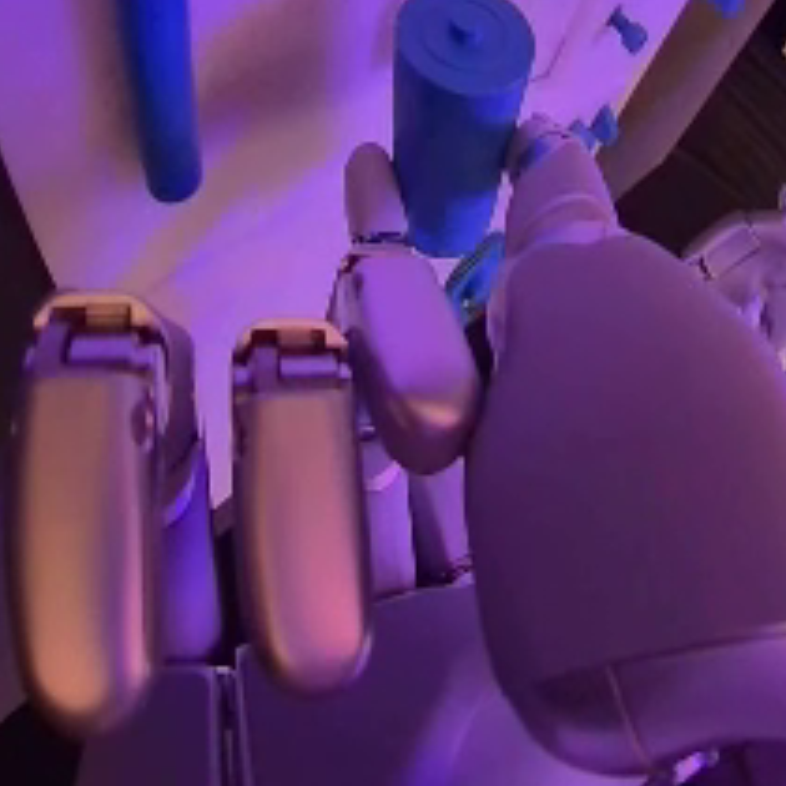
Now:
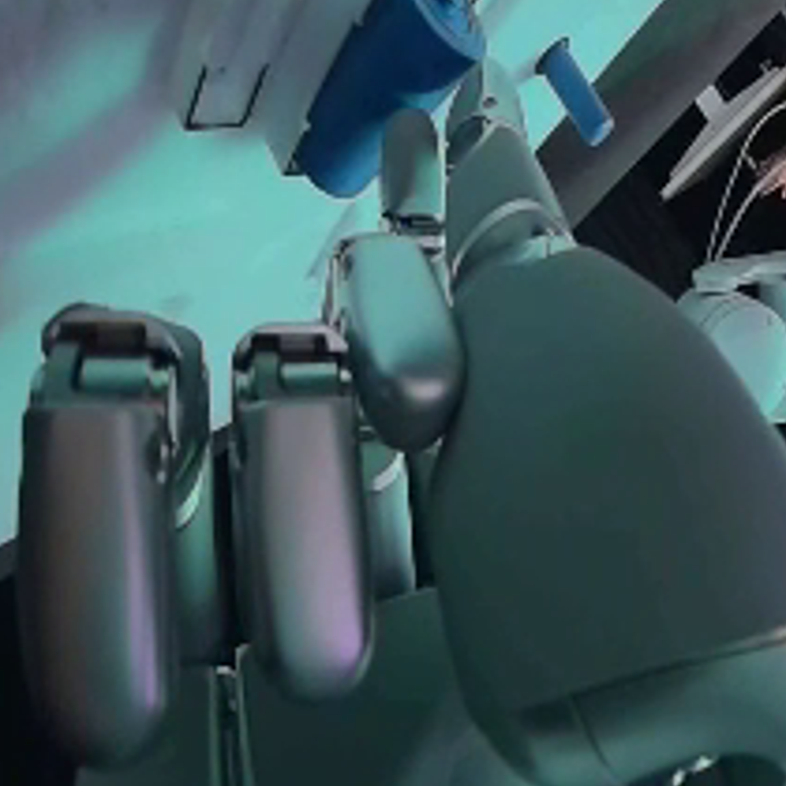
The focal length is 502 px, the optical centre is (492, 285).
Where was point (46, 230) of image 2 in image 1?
[300, 188]
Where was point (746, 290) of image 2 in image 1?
out of view
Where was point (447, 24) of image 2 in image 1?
moved
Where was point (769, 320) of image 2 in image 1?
out of view
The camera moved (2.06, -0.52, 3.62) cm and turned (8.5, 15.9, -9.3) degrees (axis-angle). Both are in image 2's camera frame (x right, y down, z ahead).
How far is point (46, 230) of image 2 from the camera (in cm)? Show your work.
In image 1: (300, 188)
Lens distortion: too large to triangulate
Depth by eye ≈ 11.1 cm
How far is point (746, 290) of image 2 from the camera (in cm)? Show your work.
In image 1: out of view, so can't triangulate
Depth by eye ≈ 40.2 cm
